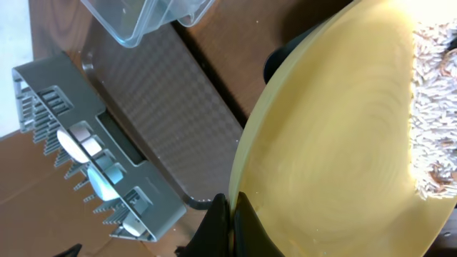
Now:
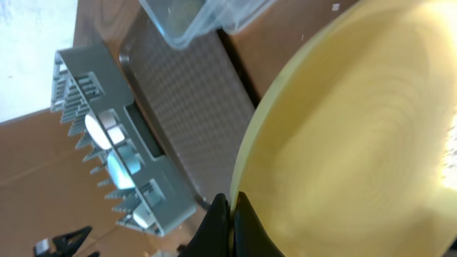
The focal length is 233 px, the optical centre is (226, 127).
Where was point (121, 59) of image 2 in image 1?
[85, 68]
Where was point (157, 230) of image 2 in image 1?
[150, 236]
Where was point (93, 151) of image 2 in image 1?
[73, 167]
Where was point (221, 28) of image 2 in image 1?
[176, 22]
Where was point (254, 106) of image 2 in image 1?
[222, 98]
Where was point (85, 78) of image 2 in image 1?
[50, 92]
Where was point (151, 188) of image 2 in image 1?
[137, 195]
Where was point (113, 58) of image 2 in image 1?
[77, 67]
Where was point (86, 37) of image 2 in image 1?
[45, 50]
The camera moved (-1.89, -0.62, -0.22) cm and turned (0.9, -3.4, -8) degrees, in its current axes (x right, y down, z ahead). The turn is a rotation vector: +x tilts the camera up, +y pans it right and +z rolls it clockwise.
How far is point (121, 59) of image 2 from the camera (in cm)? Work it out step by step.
Match in image 1: (85, 68)
Lens distortion: small
Corrected for the turn = (85, 68) rotated by (-0.9, 3.4, 8) degrees = (113, 56)
Disparity in x = 113 - 121 = -8 px, too small to triangulate
Depth ≈ 50.2 cm
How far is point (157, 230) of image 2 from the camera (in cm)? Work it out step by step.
Match in image 1: (150, 236)
Lens distortion: small
Corrected for the turn = (150, 236) rotated by (-0.9, 3.4, 8) degrees = (150, 228)
Disparity in x = 150 - 157 = -7 px, too small to triangulate
Depth ≈ 58.0 cm
